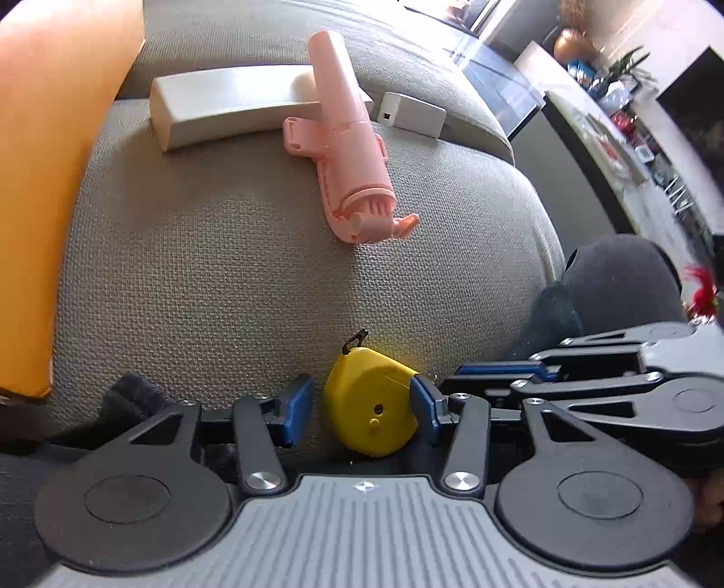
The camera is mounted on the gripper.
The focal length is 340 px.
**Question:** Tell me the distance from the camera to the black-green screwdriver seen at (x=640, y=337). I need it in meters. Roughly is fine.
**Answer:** The camera can't see the black-green screwdriver from here.

**Question:** How far into the scene is the sofa cushion seen at (x=226, y=271), counting from the camera in meters? Roughly is fine.
**Answer:** approx. 0.15 m

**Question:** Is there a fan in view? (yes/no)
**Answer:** no

